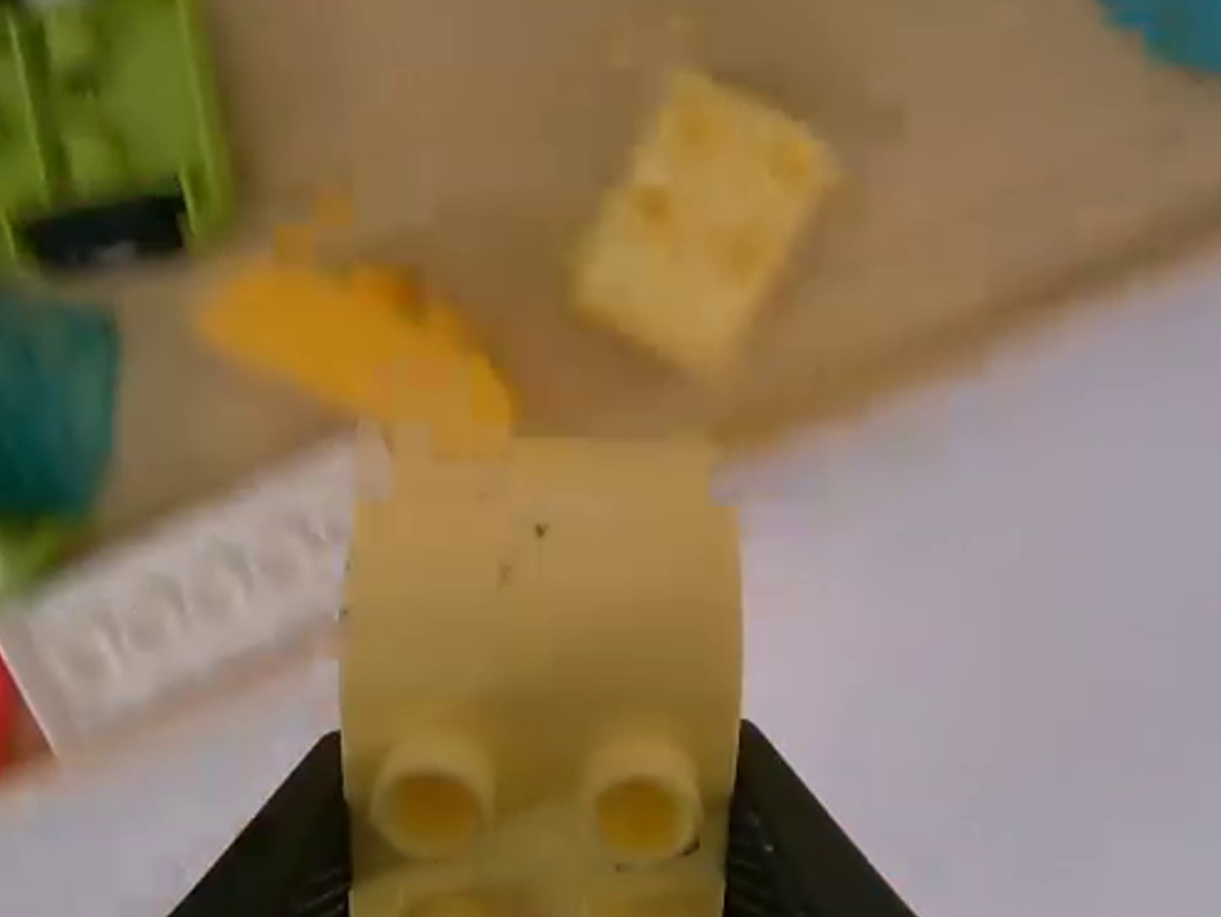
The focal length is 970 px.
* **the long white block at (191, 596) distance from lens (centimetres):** 19.4
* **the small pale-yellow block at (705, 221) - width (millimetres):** 33
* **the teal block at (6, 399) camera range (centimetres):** 19.5
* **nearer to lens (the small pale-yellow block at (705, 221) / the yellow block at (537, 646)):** yellow block
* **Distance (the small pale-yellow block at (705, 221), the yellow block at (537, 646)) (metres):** 0.111
